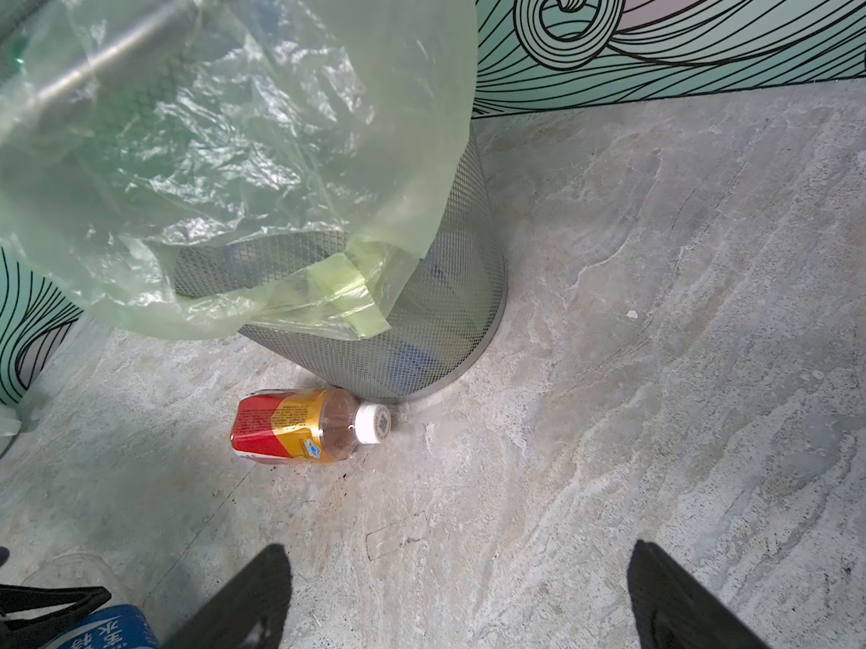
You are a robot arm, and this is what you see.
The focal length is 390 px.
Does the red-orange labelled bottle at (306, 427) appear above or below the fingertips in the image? above
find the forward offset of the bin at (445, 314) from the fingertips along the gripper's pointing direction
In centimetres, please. 20.3 centimetres
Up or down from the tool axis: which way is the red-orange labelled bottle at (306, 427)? down
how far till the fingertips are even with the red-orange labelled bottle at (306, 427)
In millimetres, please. 186 millimetres
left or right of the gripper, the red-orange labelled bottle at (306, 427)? left
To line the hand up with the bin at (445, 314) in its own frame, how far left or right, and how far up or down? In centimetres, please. 0.5 centimetres to the left, 2.2 centimetres down
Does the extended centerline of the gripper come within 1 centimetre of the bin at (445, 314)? nope
